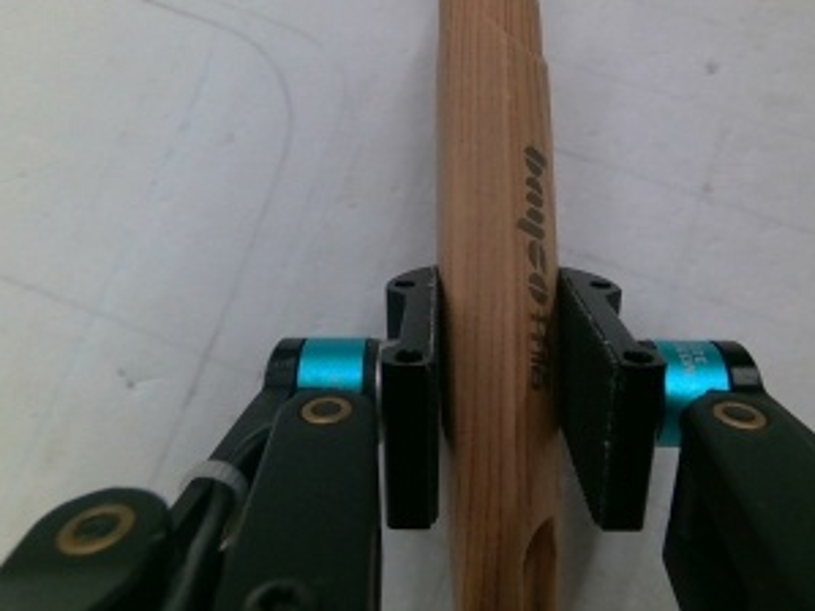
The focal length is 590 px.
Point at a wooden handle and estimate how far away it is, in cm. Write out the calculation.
Position in the image: (494, 195)
Edge pixels: (443, 295), (555, 293)
Size in pixels = √((555 − 443)² + (295 − 293)²) = 112 px
Physical size ≈ 1.6 cm
Depth = focal length × physical size ÷ size in pixels = 590 × 1.6 ÷ 112 = 8.4 cm
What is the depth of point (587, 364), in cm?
7.6
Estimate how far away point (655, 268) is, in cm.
11.6
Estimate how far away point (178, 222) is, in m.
0.122
